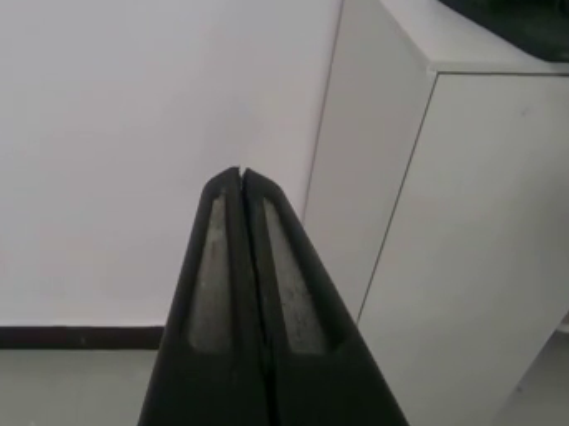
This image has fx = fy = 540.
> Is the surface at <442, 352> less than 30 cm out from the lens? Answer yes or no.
No.
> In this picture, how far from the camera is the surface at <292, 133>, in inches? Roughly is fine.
31 in.
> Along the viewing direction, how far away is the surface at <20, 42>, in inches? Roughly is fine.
25 in.
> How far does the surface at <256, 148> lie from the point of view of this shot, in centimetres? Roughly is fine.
80 cm.
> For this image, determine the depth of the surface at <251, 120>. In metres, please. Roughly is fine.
0.77 m.
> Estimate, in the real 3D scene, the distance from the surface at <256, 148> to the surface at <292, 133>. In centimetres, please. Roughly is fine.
6 cm.
